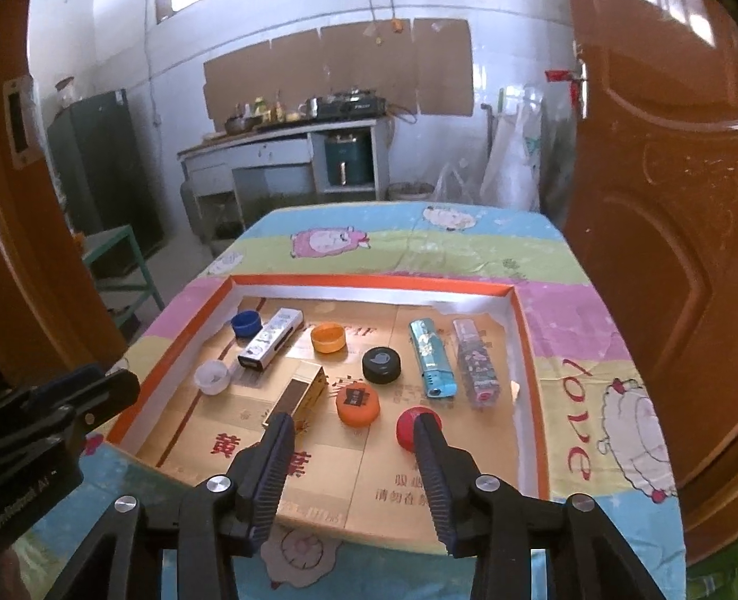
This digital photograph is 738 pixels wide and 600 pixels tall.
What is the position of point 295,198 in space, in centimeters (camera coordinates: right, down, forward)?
(-44.8, -63.7, 194.5)

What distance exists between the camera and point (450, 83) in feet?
5.293

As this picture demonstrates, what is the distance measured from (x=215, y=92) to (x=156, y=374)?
7.937 ft

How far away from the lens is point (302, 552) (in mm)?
142

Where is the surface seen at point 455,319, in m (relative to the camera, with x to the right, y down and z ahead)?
(0.081, 0.017, 0.301)

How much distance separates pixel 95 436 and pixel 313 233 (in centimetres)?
41.3

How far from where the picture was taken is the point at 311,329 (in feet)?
0.993

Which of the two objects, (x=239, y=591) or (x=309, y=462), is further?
(x=309, y=462)

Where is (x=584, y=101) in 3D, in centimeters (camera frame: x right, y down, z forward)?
(59.8, -57.4, 64.0)

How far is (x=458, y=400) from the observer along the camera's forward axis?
0.732 ft

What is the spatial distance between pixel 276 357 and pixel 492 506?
238 mm

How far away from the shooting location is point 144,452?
194 mm

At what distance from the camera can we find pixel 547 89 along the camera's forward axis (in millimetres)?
1444

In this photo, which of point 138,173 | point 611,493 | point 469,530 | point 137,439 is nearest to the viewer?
point 469,530

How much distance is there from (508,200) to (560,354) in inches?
47.20

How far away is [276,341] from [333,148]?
159.3cm

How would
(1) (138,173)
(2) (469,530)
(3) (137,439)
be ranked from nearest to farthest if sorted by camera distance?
(2) (469,530)
(3) (137,439)
(1) (138,173)

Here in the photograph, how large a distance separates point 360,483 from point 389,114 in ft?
6.540

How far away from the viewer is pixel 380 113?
1.433m

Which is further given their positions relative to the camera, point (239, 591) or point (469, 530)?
point (239, 591)

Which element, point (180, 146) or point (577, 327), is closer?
point (577, 327)

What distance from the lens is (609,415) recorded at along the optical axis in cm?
19.6

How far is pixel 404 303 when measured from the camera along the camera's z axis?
32.2 centimetres
